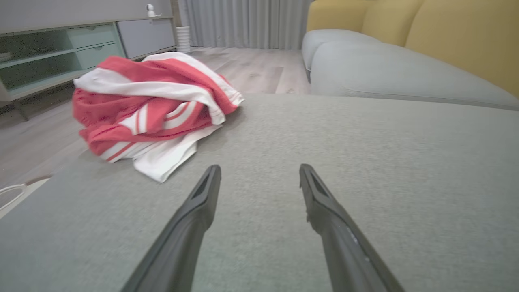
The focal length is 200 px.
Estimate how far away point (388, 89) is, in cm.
56.1
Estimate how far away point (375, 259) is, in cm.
5.7
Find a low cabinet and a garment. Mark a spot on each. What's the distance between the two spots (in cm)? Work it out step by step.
Low cabinet: pixel (61, 48), depth: about 137.1 cm
Garment: pixel (150, 106), depth: about 23.6 cm
Difference across the image: about 151.8 cm
Depth difference = 137.1 - 23.6 = 113.5 cm
Straight-line distance = sqrt(difference across the image^2 + depth difference^2) = sqrt(151.8^2 + 113.5^2) = 189.5 cm
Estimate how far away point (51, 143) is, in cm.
95.3
